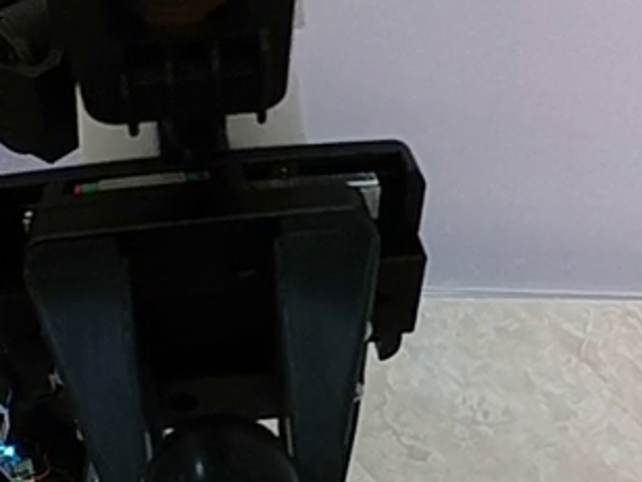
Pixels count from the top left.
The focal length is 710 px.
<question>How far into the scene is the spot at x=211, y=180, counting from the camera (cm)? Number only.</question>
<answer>14.9</answer>
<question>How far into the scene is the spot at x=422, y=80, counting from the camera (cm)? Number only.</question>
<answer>59.1</answer>
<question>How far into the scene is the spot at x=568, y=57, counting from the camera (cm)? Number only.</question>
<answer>57.9</answer>
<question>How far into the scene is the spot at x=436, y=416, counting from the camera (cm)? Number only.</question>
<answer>56.4</answer>
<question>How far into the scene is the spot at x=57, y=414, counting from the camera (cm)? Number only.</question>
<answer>47.0</answer>
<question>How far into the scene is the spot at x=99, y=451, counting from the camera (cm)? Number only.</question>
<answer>11.4</answer>
